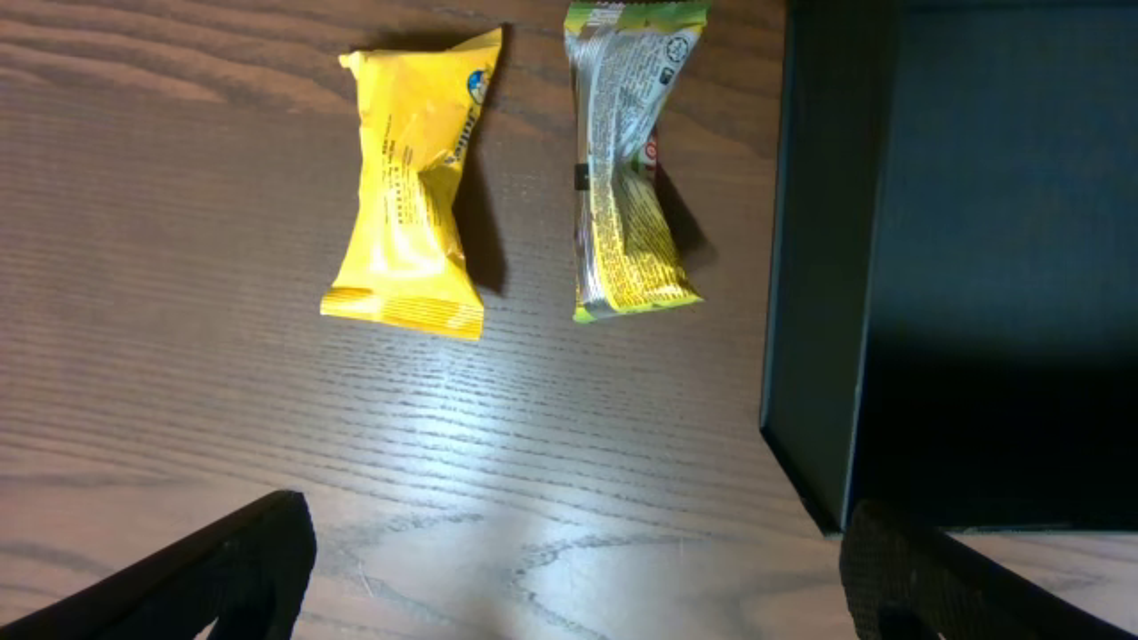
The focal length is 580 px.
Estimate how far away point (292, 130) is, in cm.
24.0
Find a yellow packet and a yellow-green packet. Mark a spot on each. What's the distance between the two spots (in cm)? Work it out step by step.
Yellow packet: at (404, 287), depth ≈ 22.3 cm
Yellow-green packet: at (630, 41), depth ≈ 20.0 cm
Offset in the image plane ≈ 11.9 cm
Depth offset = 22.3 - 20.0 = 2.3 cm
Distance = sqrt(offset in the image plane^2 + depth offset^2) = sqrt(11.9^2 + 2.3^2) = 12.1 cm
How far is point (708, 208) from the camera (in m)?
0.242
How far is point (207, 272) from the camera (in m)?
0.258
